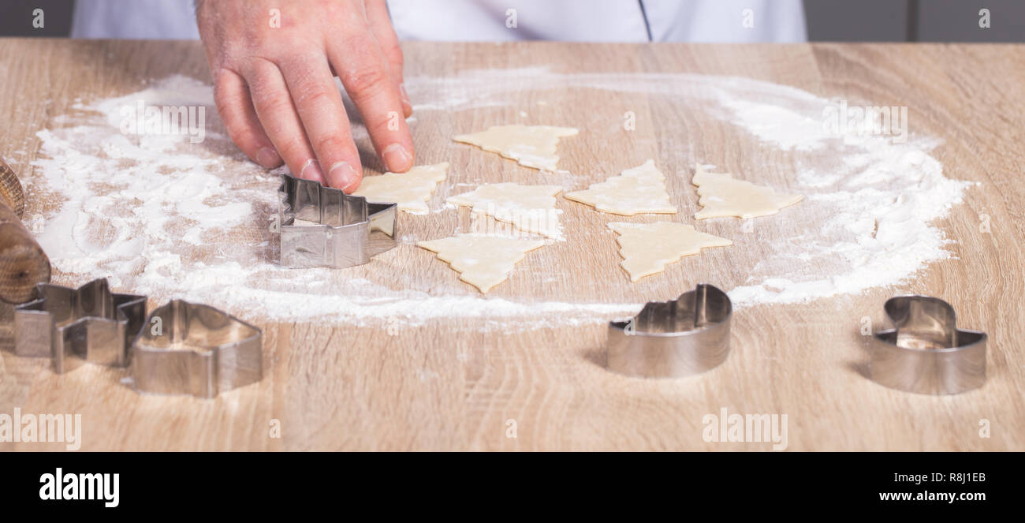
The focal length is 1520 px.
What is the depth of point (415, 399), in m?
0.689
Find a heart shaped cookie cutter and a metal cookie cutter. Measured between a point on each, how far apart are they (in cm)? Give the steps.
Heart shaped cookie cutter: at (673, 335), depth ≈ 69.2 cm
Metal cookie cutter: at (195, 352), depth ≈ 68.1 cm
Difference in the image plane ≈ 21.6 cm
Depth difference = 69.2 - 68.1 = 1.1 cm
Total distance = sqrt(difference in the image plane^2 + depth difference^2) = sqrt(21.6^2 + 1.1^2) = 21.6 cm
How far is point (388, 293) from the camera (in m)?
0.770
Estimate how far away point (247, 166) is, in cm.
93.0
